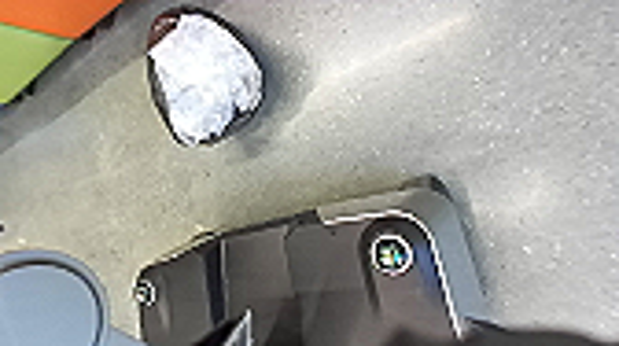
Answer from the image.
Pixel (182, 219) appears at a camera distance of 1.039 metres.
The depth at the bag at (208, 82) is 0.727 metres.
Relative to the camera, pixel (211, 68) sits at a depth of 0.684 metres.
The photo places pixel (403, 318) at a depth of 0.429 metres.
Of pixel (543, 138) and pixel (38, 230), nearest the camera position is pixel (543, 138).
